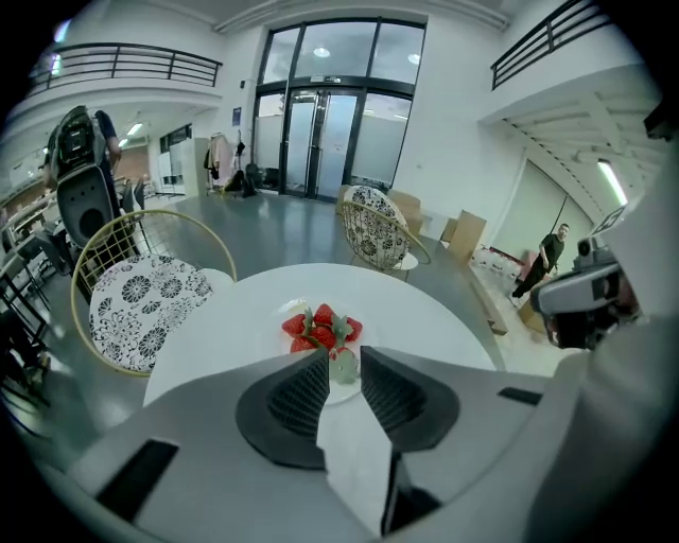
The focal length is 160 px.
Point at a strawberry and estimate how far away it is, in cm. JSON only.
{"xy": [321, 334], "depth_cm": 17.8}
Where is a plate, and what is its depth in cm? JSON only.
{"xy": [274, 342], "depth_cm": 18.2}
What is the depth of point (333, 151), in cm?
292.3
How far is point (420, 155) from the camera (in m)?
2.336
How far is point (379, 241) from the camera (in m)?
0.662
